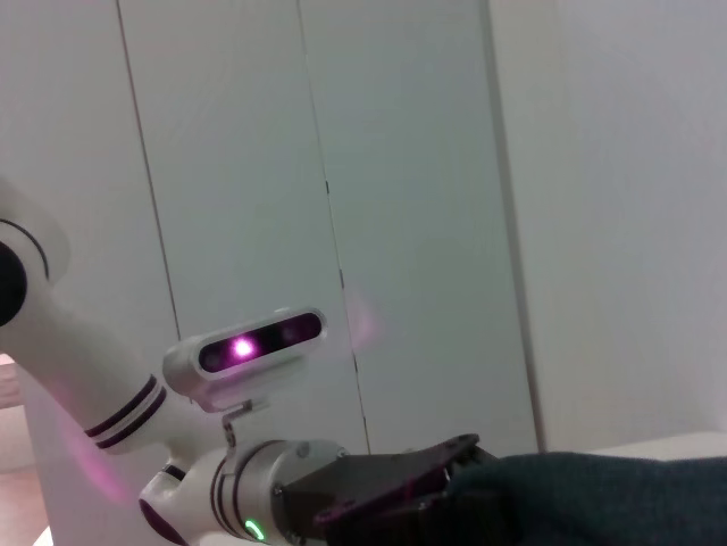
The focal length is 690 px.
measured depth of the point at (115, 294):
1.23 m
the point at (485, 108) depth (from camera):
1.24 m
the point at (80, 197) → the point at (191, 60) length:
0.31 m
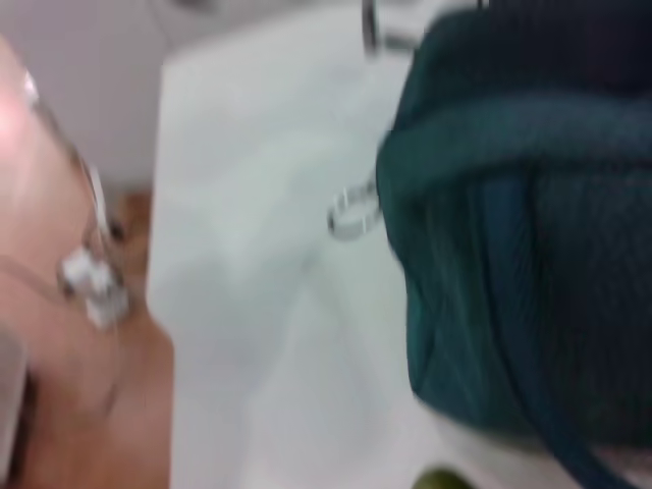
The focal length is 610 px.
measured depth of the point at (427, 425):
0.33 m
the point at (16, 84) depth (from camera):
2.42 m
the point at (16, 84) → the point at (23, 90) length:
0.09 m
